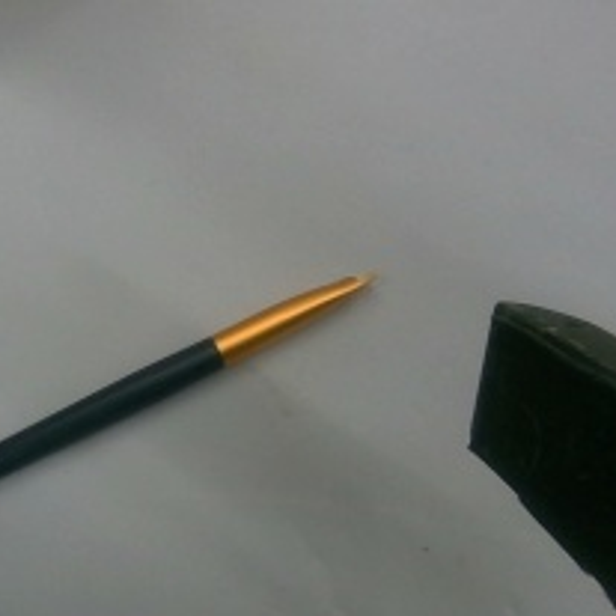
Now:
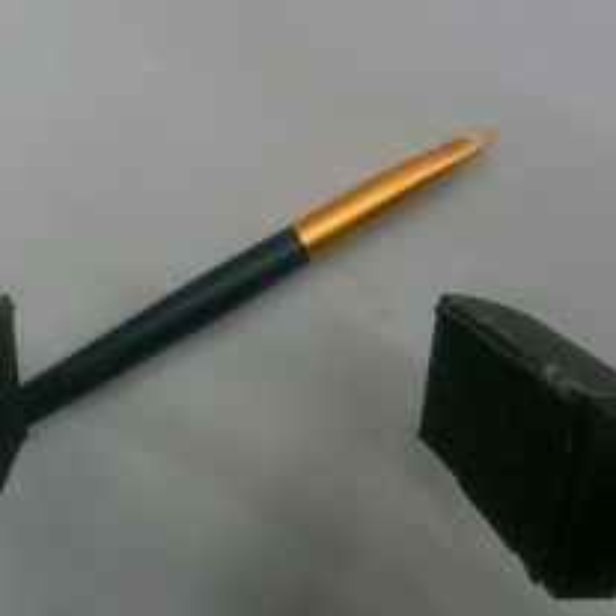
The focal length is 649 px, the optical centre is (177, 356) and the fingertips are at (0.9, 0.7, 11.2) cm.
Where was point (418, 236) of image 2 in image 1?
[317, 351]
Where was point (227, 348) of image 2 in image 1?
[151, 434]
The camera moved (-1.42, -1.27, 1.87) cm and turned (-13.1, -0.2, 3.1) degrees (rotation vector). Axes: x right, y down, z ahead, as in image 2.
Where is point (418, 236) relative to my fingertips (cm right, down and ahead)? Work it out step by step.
In image 1: (317, 351)
Lens distortion: small
Without the rotation = (317, 351) rotated by (13.1, 0.2, -3.1) degrees = (319, 192)
Disparity in x = 319 − 418 = -99 px
Pixels from centre = 319 − 177 = 142 px
Depth = (focal length × move right − pixels from centre × move ahead) ÷ disparity = (649 × (-1.42) − 142 × 1.87) ÷ (-99) = (-921.58 − 265.54) ÷ (-99) = -1187.12 ÷ (-99) = 12.0 cm
Right of the camera = (x − centre x) × depth ÷ focal length = (418 − 177) × 12.0 ÷ 649 = 4.5 cm
Down from the camera = (y − centre y) × depth ÷ focal length = (236 − 356) × 12.0 ÷ 649 = -2.2 cm
From the fingertips = (right, down, depth) − fingertips = (4.5, -2.2, 12.0) − (0.9, 0.7, 11.2) = (3.6, -2.9, 0.8) cm
Between the fingers? no
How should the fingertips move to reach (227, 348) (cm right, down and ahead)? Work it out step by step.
In image 1: (151, 434)
Lens distortion: small
Without the rotation = (151, 434) rotated by (13.1, 0.2, -3.1) degrees = (154, 286)
Disparity in x = 154 − 227 = -73 px
Pixels from centre = 154 − 177 = -23 px
Depth = (focal length × move right − pixels from centre × move ahead) ÷ disparity = (649 × (-1.42) − (-23) × 1.87) ÷ (-73) = (-921.58 − (-43.01)) ÷ (-73) = -878.57 ÷ (-73) = 12.0 cm
Right of the camera = (x − centre x) × depth ÷ focal length = (227 − 177) × 12.0 ÷ 649 = 0.9 cm
Down from the camera = (y − centre y) × depth ÷ focal length = (348 − 356) × 12.0 ÷ 649 = -0.1 cm
From the fingertips = (right, down, depth) − fingertips = (0.9, -0.1, 12.0) − (0.9, 0.7, 11.2) = (0.0, -0.8, 0.8) cm
Between the fingers? maybe
